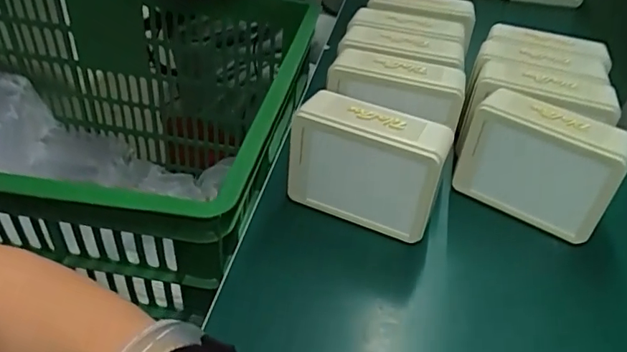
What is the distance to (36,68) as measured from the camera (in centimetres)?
89.0

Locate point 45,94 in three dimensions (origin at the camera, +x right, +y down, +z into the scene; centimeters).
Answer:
(-47.8, -14.4, 92.8)

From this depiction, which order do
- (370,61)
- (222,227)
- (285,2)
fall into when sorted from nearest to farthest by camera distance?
(222,227), (370,61), (285,2)

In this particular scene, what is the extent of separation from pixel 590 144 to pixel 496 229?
13.0cm

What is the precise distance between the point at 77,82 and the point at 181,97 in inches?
7.05

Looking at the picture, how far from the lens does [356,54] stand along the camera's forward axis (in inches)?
21.66

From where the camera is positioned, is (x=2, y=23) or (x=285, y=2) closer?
(x=285, y=2)

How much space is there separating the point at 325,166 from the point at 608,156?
9.37 inches

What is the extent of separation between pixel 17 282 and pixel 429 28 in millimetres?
479

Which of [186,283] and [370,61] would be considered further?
[370,61]

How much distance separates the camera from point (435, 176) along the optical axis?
1.388ft

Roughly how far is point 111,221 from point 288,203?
0.566 ft

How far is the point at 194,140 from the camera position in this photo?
92.2 cm

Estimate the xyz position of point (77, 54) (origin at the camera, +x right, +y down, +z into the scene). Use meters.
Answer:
(-0.392, -0.200, 0.865)

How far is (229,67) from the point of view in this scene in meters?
0.886

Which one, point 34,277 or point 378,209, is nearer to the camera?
point 34,277

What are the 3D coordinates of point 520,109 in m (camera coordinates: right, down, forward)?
(0.188, -0.060, 0.471)

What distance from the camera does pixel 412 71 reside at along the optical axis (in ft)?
1.664

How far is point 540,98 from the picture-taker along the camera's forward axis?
1.610 ft

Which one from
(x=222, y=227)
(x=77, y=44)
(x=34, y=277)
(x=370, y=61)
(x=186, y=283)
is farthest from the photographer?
(x=77, y=44)

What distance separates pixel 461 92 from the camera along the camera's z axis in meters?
0.501

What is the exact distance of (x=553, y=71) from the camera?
0.531 meters

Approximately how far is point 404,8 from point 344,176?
280mm
